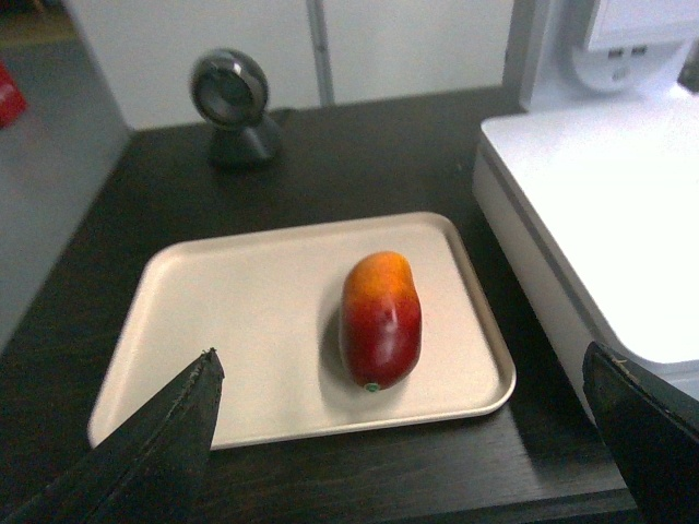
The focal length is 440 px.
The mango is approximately 0.056 metres in width.
